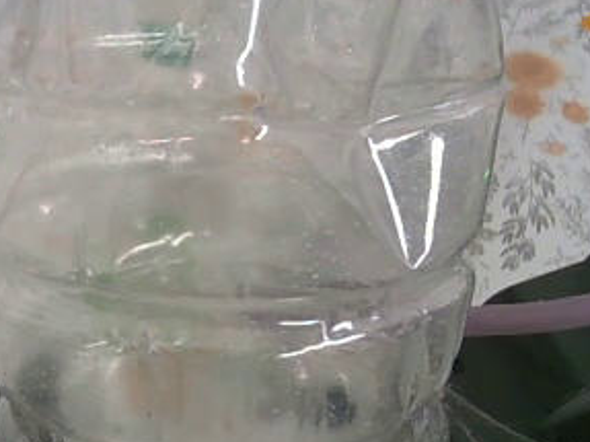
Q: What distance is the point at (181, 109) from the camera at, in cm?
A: 8.8 cm
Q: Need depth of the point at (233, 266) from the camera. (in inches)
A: 3.4 in
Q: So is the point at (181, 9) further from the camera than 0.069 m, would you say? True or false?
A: true
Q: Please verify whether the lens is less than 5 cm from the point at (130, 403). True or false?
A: false
